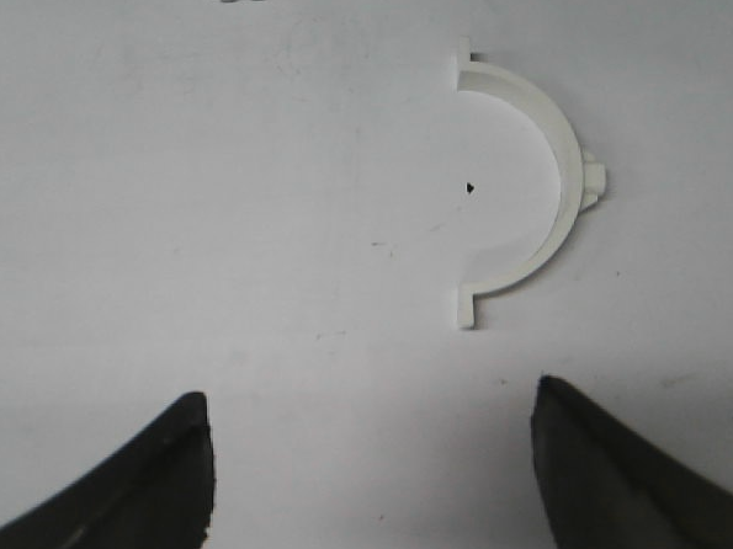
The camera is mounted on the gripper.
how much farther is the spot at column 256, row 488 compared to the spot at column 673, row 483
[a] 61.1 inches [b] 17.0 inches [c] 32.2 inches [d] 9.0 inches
d
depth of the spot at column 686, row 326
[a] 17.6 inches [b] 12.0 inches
b
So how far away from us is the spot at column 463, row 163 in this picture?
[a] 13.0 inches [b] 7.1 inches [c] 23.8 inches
a
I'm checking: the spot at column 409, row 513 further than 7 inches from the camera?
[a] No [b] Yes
b
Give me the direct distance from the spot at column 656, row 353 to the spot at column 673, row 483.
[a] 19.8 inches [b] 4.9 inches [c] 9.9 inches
c
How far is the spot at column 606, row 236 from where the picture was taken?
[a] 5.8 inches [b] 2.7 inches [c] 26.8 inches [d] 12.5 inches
d
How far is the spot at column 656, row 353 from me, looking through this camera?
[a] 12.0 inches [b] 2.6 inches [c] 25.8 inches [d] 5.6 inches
a
